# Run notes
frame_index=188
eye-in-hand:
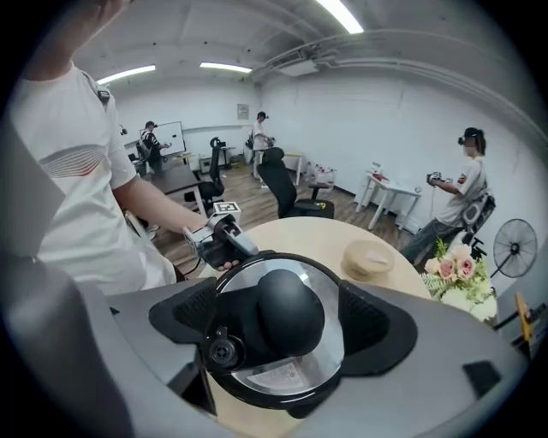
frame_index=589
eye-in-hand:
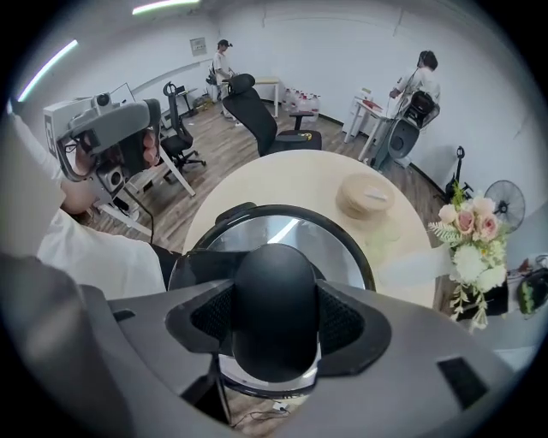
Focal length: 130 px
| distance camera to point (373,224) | 1.3 feet |
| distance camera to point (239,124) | 7.3 feet |
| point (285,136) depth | 2.8 feet |
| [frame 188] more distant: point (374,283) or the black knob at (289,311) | Point (374,283) |
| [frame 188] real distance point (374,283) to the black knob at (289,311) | 1.6 feet |
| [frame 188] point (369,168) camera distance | 7.4 feet |
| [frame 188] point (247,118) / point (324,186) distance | 14.6 feet |
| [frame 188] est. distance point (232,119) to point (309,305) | 17.2 feet |
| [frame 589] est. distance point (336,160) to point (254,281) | 2.2 feet |
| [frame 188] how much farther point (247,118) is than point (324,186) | 8.3 feet |
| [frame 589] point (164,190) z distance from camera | 4.8 feet |
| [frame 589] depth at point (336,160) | 1.9 feet |
